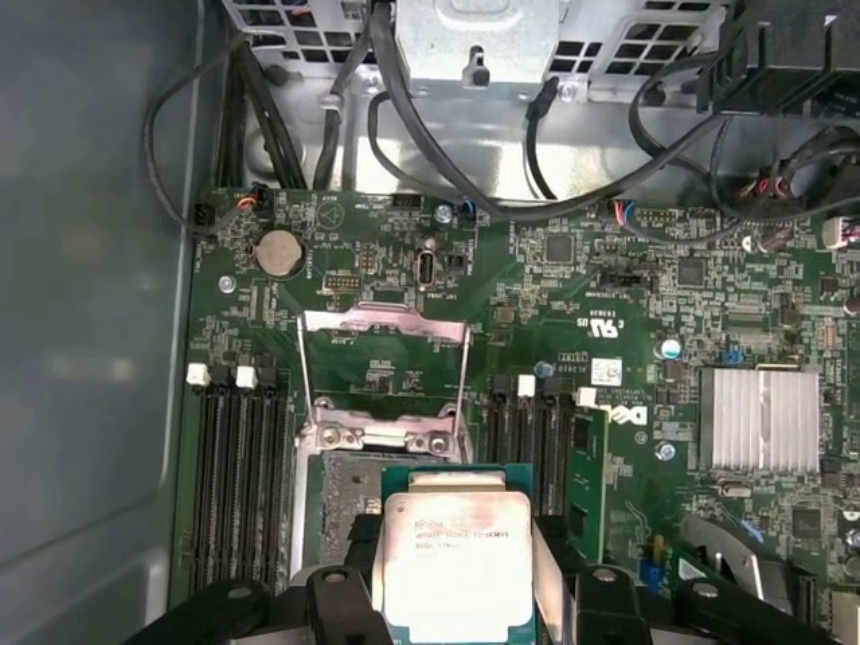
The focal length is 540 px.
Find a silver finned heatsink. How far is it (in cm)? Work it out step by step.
Position in the image: (759, 413)
Opposite edges: (702, 419), (818, 422)
Size in pixels = √((818 − 702)² + (422 − 419)²) = 116 px
Actual size ≈ 4.8 cm
Distance = focal length × actual size ÷ size in pixels = 540 × 4.8 ÷ 116 = 22.3 cm
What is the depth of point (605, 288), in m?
0.232
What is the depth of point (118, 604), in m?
0.201
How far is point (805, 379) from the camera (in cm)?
22.3
